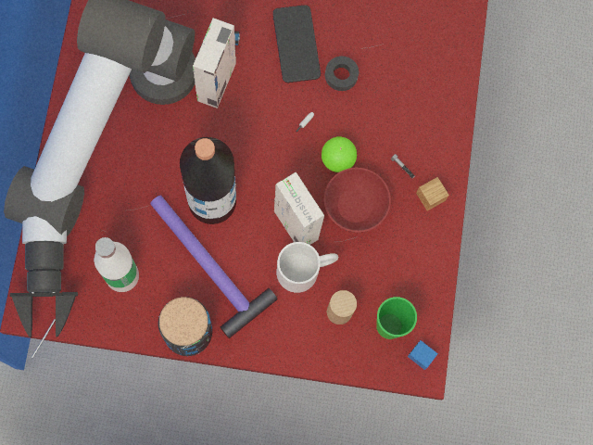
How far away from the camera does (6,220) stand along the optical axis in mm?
2163

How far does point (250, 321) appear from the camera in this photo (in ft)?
6.227

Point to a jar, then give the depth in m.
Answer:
(185,326), 1.776 m

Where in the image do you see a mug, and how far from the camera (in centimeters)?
(300, 266), 193.6 centimeters

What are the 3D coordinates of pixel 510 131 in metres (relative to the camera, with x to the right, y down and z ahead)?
(0.534, -0.228, 2.698)

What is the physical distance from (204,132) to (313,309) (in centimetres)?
38.6

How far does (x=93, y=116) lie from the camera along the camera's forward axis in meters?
1.688

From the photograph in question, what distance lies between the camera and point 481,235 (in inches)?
103.52

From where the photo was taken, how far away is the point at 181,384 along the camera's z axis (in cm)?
251.5

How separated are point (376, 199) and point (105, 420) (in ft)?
3.054

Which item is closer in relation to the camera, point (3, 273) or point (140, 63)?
point (140, 63)

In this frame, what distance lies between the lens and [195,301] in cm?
178.7

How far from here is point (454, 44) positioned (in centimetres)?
205.7

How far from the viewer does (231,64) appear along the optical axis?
6.496 ft

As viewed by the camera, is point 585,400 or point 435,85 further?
point 585,400

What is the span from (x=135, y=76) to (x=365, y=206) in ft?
1.587

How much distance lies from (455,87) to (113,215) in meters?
0.681

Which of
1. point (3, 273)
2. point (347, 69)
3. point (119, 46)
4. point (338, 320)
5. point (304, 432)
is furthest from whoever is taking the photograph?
point (304, 432)

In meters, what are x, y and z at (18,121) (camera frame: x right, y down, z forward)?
(-0.551, -0.199, 2.136)
